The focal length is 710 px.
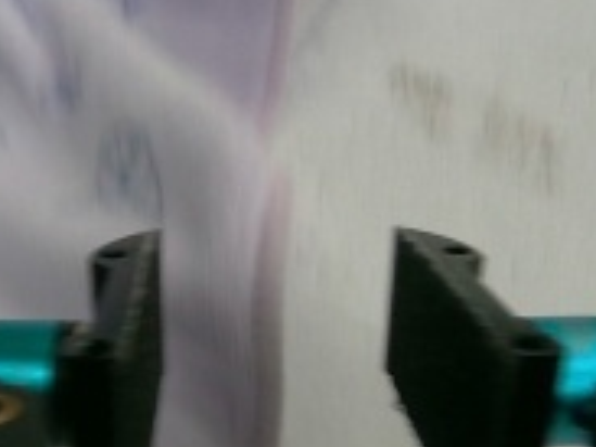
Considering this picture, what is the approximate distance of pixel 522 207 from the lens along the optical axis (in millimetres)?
185

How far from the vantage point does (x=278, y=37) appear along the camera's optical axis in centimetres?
19.3

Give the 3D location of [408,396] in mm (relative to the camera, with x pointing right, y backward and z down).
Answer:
(15, -101, 24)

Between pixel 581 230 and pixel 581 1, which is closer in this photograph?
pixel 581 230

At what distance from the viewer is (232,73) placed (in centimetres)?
18.4

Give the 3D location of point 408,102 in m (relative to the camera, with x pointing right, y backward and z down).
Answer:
(0.028, -0.195, -0.032)

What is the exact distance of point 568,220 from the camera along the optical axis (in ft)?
0.60

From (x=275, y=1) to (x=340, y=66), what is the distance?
0.03 metres

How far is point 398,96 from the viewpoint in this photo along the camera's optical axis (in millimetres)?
196

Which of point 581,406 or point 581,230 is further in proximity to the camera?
point 581,230

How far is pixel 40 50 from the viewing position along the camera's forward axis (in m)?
0.18

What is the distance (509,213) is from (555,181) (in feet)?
0.05

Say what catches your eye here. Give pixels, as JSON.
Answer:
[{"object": "garment", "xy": [255, 278]}]

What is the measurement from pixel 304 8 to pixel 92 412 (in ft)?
0.51

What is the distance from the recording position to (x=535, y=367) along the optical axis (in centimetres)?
7.4

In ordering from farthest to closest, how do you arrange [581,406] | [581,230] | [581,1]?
[581,1]
[581,230]
[581,406]

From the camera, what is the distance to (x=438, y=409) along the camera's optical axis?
0.09 meters

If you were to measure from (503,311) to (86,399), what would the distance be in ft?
0.15
